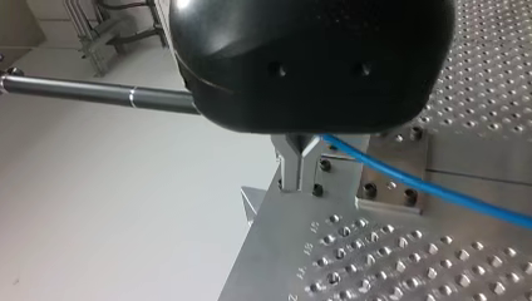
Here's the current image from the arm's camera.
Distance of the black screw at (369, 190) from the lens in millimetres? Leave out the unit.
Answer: 307
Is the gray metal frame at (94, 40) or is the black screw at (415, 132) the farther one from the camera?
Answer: gray metal frame
